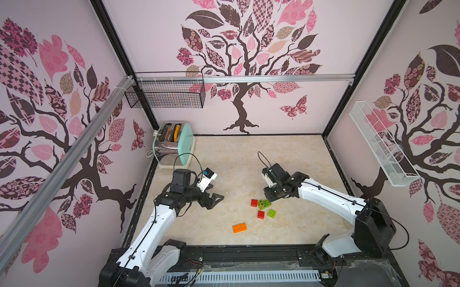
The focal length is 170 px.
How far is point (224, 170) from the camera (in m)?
1.058
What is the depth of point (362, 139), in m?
0.849
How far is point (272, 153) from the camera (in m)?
1.138
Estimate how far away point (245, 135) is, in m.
1.244
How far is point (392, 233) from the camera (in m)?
0.450
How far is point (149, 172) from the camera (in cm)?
110.6
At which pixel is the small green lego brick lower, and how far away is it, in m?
(272, 213), 0.866 m
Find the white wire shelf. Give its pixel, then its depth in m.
(378, 142), 0.821 m
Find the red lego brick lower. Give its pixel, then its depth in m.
(261, 214), 0.859 m
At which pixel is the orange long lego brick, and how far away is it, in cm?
(239, 227), 83.0 cm
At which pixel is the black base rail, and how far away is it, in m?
(322, 257), 0.652 m
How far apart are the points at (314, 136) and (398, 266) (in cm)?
78.1
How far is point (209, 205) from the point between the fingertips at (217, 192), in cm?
10.1
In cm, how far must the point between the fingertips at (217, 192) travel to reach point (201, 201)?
10.2
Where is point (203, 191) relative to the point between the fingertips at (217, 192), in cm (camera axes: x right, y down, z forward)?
-4.8, -2.5, -9.1
